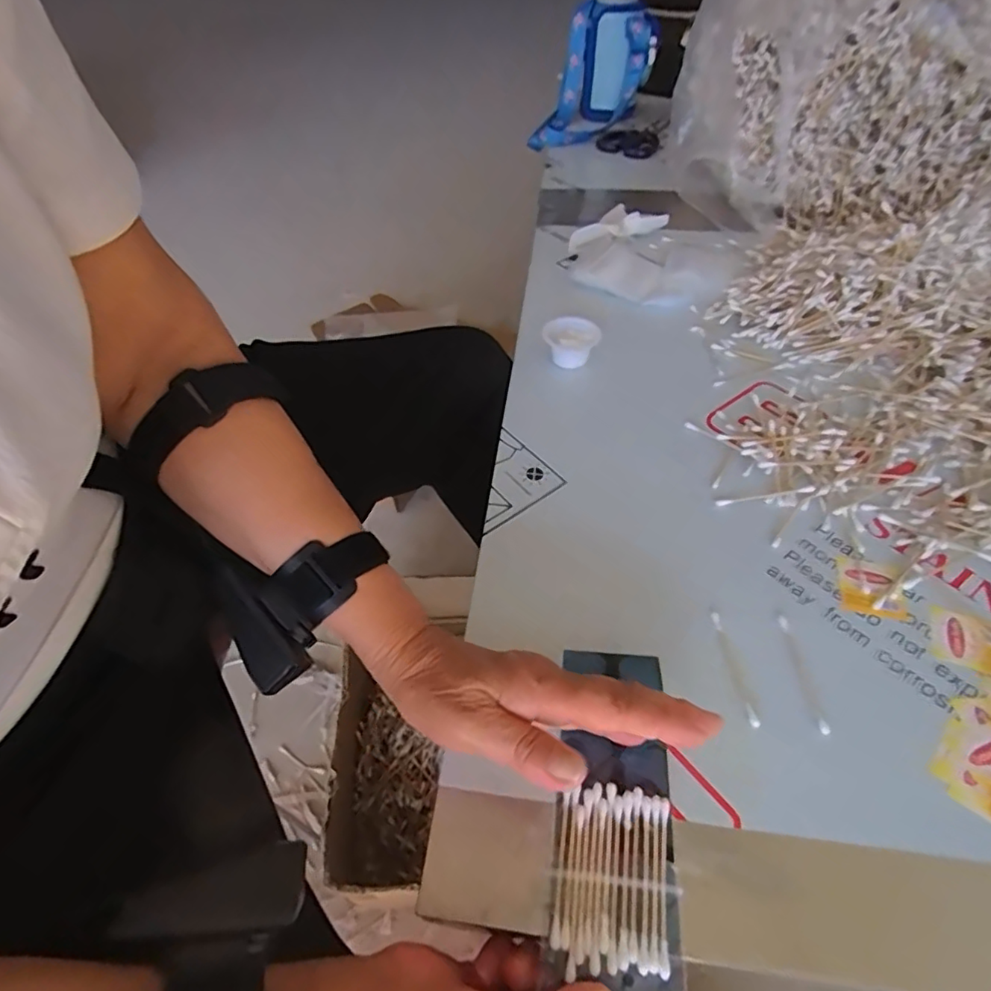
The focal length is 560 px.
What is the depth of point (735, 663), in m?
0.344
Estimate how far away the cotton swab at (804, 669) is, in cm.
34.3
